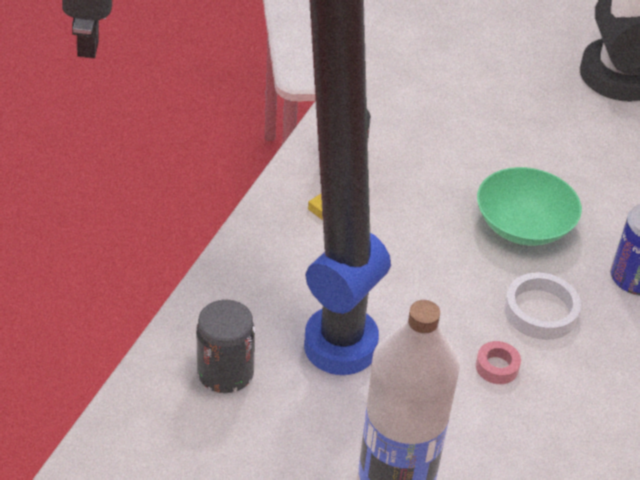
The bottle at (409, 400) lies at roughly 1.22 meters from the camera.
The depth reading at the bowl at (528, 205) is 1.75 meters.
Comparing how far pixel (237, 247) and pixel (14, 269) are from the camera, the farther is pixel (14, 269).
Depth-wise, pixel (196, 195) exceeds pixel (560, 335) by 1.31 meters.
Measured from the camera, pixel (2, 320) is 2.59 meters away.
